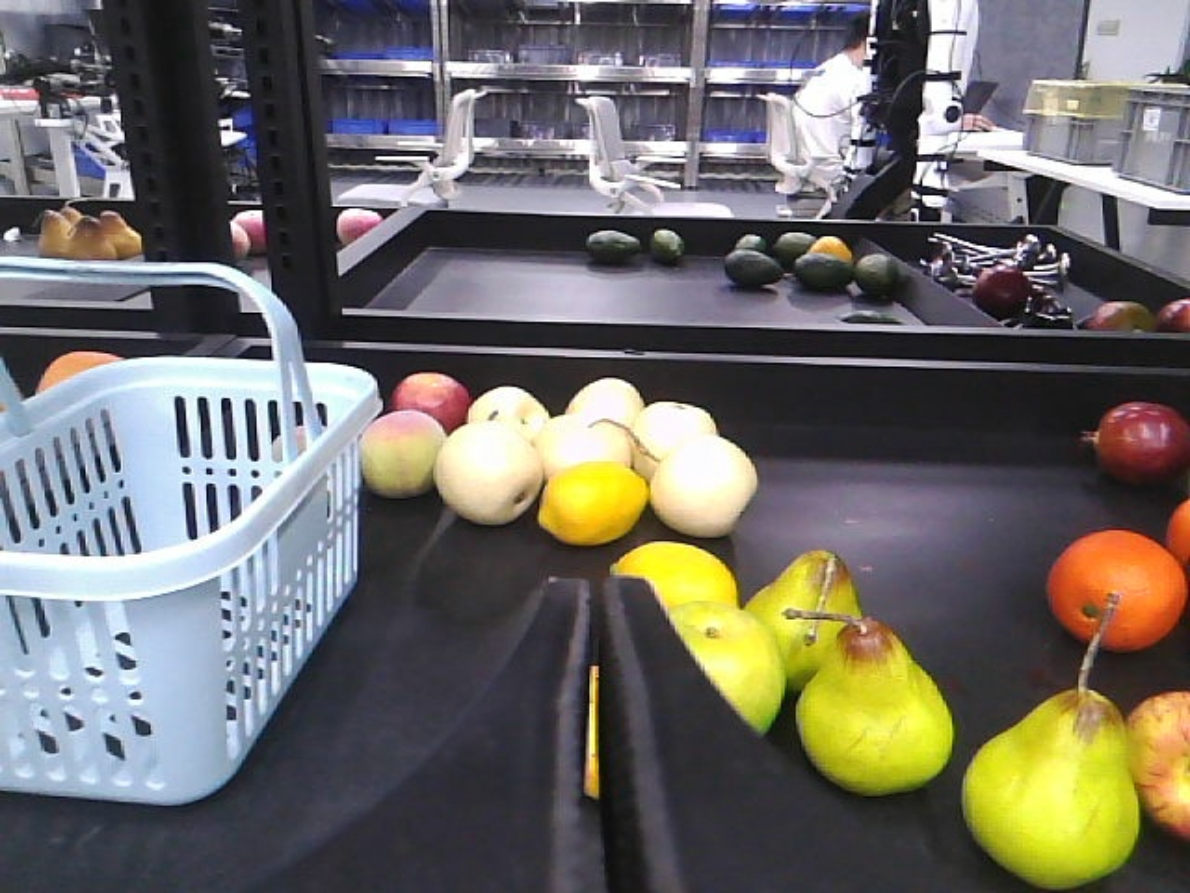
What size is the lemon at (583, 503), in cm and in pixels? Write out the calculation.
Real size ≈ 8.1 cm
Endpoints: (542, 503), (646, 503)
Size in the image = 646 − 542 = 104 px
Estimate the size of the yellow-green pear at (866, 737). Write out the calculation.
Real size ≈ 7.2 cm
Endpoints: (837, 784), (915, 662)
Size in the image = √((915 − 837)² + (784 − 662)²) = 145 px
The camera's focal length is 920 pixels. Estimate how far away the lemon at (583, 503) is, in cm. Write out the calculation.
Depth = focal length × real size ÷ size in the image = 920 × 8.1 ÷ 104 = 71.7 cm
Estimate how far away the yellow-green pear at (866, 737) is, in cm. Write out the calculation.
Depth = focal length × real size ÷ size in the image = 920 × 7.2 ÷ 145 = 45.7 cm
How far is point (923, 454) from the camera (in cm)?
88.2
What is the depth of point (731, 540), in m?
0.721
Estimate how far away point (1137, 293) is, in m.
1.340
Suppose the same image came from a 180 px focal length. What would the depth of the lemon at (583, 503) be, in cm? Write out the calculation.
Depth = focal length × real size ÷ size in the image = 180 × 8.1 ÷ 104 = 14.0 cm
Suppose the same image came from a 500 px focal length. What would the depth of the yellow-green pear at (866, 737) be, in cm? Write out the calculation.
Depth = focal length × real size ÷ size in the image = 500 × 7.2 ÷ 145 = 24.8 cm
